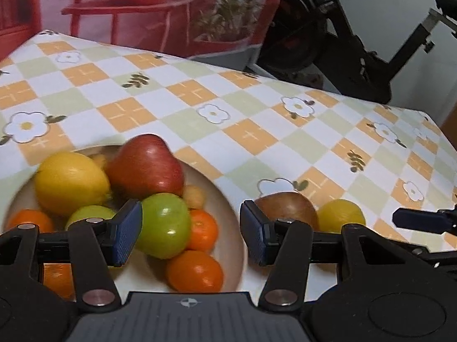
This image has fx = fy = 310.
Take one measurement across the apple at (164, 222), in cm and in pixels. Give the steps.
Real size ≈ 4.7 cm
Edges: (160, 258), (169, 193)
Size in pixels = √((169 − 160)² + (258 − 193)²) = 66 px
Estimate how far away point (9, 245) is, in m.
0.083
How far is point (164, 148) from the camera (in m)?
0.250
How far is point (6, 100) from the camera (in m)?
0.344
